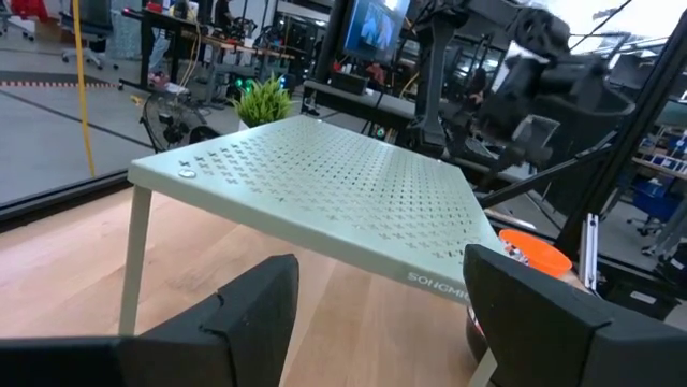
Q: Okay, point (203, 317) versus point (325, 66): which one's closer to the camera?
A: Point (203, 317) is nearer.
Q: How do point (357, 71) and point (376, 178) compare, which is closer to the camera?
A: Point (376, 178), by the look of it.
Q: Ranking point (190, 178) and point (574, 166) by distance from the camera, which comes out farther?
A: Point (574, 166) is further.
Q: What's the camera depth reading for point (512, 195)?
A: Its depth is about 73.0 centimetres.
